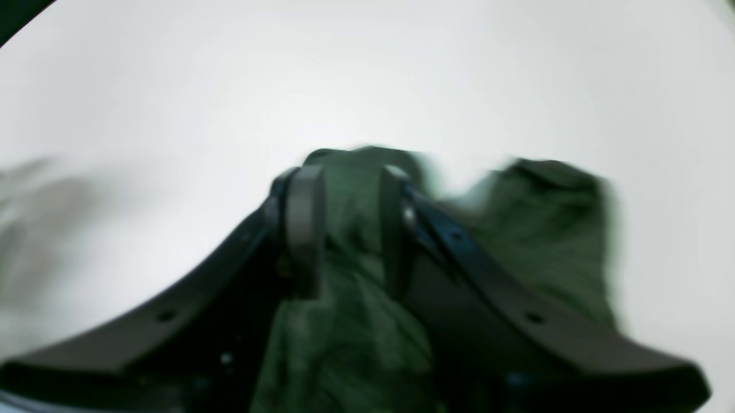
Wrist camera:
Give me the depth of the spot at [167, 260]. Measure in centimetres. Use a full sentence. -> In camera coordinates, the spot at [167, 260] has a depth of 19.5 cm.
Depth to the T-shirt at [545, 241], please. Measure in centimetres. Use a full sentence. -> The T-shirt at [545, 241] sits 18.7 cm from the camera.
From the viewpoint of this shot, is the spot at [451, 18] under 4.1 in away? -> Nope
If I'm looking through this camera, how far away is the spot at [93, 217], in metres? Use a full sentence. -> From the viewpoint of this photo, the spot at [93, 217] is 0.198 m away.
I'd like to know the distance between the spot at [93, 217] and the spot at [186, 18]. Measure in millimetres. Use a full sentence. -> The actual distance between the spot at [93, 217] and the spot at [186, 18] is close to 154 mm.
